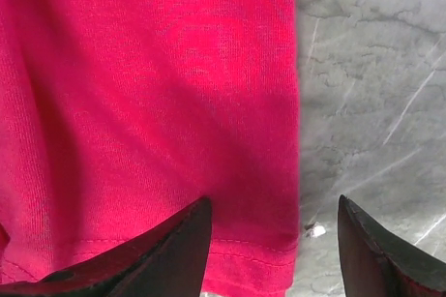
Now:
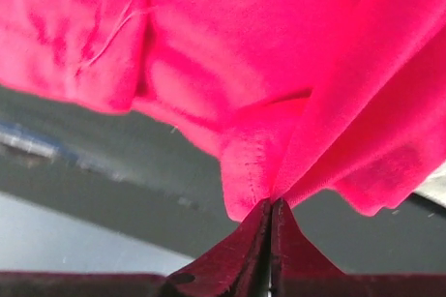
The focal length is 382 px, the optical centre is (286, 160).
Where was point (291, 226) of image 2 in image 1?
on the gripper
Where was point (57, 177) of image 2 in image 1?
out of view
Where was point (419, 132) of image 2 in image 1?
out of view
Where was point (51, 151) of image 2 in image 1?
out of view
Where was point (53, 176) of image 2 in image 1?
out of view
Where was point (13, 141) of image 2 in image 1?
out of view
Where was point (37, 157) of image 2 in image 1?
out of view
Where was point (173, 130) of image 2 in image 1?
out of view
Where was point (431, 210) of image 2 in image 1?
out of view
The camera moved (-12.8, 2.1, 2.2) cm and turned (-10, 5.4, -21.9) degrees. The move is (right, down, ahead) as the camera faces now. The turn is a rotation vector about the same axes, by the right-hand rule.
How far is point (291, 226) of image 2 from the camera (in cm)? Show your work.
Match in image 1: it moves with the camera, so can't triangulate
Estimated depth ≈ 11.1 cm
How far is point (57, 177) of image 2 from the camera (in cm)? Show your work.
Match in image 1: out of view, so can't triangulate
Estimated depth ≈ 20.0 cm
